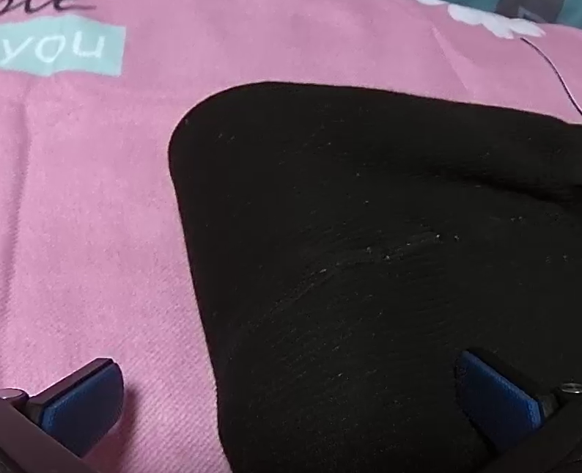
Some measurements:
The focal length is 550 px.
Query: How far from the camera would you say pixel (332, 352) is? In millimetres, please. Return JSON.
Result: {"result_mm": 148}
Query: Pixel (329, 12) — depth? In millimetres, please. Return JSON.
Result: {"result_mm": 351}
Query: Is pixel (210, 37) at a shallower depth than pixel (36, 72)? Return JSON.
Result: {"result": false}
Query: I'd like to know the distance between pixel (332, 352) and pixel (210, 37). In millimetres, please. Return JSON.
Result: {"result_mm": 216}
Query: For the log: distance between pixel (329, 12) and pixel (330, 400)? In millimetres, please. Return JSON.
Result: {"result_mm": 288}
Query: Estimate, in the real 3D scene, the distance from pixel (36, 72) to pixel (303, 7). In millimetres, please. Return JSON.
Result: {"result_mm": 184}
